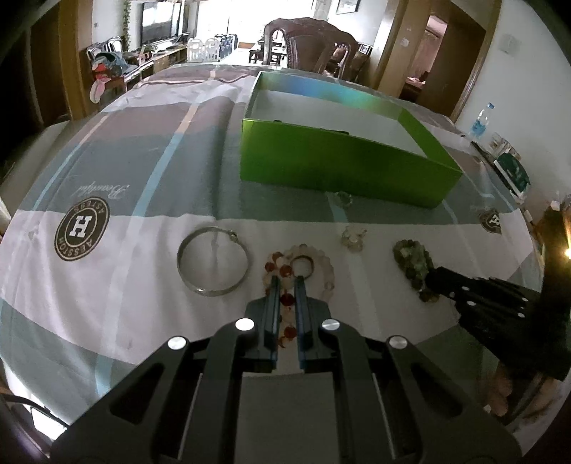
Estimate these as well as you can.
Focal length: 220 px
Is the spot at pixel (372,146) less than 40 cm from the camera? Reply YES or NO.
YES.

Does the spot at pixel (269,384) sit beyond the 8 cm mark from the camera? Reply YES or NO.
YES.

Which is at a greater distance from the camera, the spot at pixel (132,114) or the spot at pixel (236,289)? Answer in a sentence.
I'd go with the spot at pixel (132,114).

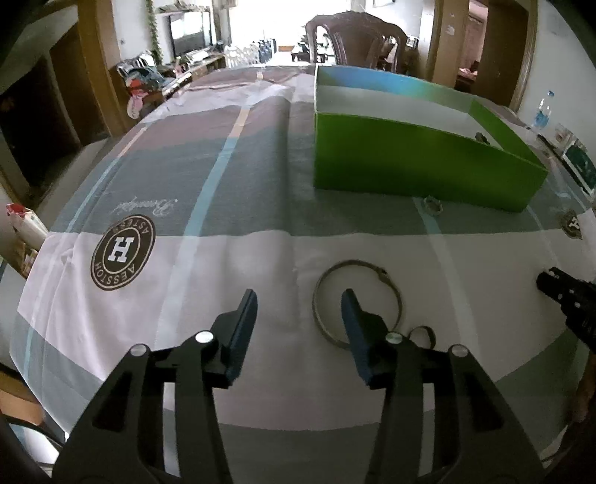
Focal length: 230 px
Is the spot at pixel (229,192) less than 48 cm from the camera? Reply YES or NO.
YES.

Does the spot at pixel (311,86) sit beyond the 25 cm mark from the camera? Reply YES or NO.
YES.

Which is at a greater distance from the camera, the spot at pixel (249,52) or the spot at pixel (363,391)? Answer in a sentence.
I'd go with the spot at pixel (249,52).

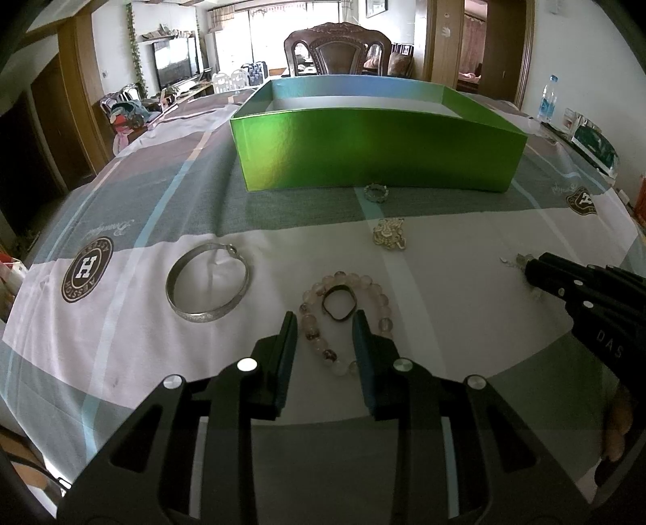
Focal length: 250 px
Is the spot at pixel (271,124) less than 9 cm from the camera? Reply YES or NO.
NO.

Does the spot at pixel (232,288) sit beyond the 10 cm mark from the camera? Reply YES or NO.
YES.

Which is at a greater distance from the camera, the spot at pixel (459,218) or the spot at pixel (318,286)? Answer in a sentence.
I'd go with the spot at pixel (459,218).

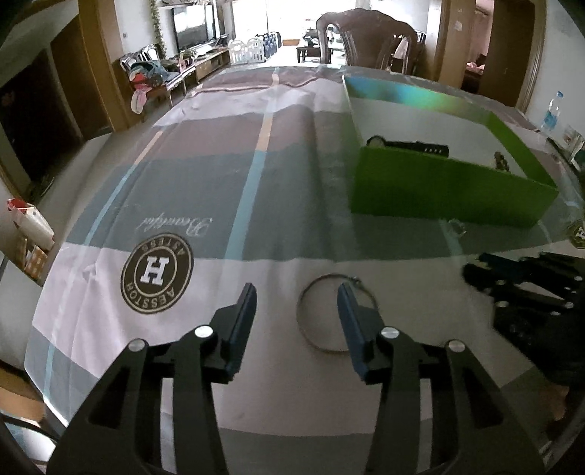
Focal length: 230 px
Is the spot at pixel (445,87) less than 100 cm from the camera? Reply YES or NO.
YES.

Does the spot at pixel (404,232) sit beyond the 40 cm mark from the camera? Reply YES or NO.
NO.

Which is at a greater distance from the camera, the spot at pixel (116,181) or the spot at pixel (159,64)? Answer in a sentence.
I'd go with the spot at pixel (159,64).

